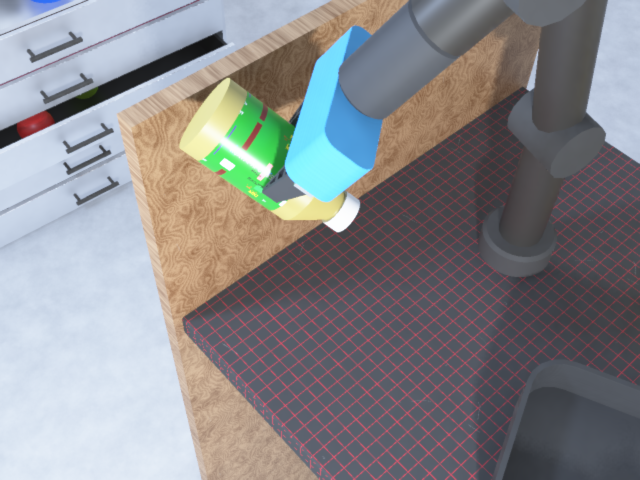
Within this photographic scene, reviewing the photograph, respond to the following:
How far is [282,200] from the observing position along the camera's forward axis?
22.63 inches

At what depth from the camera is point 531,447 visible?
2.486 feet

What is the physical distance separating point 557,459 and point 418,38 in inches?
17.69

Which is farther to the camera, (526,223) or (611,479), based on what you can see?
(526,223)

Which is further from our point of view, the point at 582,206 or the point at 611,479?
the point at 582,206

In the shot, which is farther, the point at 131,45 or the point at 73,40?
the point at 131,45

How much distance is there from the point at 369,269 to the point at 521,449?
246mm

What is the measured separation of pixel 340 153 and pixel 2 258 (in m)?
1.611

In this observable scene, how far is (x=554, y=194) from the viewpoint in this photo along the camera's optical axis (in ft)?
2.632

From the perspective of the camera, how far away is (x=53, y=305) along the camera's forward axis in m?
1.836

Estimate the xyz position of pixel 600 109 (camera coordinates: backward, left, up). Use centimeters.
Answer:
(-228.4, -78.9, 36.7)

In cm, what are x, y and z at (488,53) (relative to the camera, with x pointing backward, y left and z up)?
(-94.7, -19.7, 21.8)

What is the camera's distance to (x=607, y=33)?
2.496 meters

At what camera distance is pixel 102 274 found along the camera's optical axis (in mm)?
1892

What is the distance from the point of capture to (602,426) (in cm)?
77.3

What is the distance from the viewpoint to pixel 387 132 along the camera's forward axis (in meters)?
0.897

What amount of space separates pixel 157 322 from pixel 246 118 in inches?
51.96

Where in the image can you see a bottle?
[255, 153]
